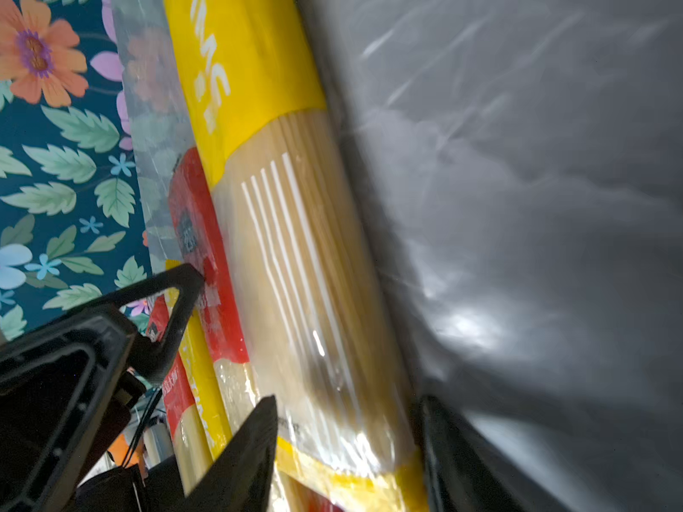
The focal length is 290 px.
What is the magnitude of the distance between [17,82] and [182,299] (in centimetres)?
40.7

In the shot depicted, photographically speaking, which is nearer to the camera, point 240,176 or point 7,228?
point 240,176

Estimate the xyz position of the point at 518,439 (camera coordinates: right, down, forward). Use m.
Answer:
(0.045, 0.044, 0.075)

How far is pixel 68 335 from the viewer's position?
0.348 feet

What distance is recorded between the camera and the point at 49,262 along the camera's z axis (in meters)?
0.440

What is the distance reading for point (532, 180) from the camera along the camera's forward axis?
0.198 ft

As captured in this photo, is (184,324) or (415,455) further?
(184,324)

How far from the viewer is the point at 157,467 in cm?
37.3

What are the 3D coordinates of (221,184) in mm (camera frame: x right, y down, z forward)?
(-43, -24, 102)

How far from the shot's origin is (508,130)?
6.2 cm

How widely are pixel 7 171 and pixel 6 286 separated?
0.165 m

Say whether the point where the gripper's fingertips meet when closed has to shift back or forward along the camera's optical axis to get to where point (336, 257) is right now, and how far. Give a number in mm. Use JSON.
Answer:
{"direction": "back", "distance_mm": 21}

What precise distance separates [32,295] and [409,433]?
0.623 meters

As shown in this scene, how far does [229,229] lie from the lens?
0.106m

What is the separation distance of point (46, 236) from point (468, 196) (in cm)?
59.0

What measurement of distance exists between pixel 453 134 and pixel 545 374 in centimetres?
5.7

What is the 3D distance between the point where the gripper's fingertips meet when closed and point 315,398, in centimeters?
1.9

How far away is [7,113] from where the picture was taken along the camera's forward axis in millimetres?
343

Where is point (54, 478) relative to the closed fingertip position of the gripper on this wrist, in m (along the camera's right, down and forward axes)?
(-0.098, 0.023, 0.003)

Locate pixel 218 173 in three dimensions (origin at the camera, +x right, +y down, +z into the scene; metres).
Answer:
(-0.044, -0.028, 0.102)

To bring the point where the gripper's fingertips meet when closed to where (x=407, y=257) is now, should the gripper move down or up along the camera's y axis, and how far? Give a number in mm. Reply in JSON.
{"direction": "up", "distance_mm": 48}

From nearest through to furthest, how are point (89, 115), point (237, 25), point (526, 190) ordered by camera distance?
point (526, 190) → point (237, 25) → point (89, 115)

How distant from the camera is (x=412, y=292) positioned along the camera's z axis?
0.089 metres

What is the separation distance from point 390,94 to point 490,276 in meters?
0.053

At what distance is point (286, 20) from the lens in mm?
83

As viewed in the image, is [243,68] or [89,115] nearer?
[243,68]

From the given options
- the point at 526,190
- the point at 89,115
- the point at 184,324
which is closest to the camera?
the point at 526,190
